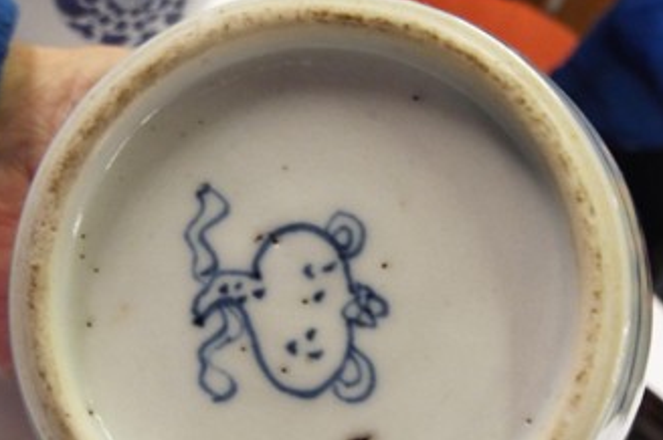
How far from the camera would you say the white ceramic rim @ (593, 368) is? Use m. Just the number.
0.318
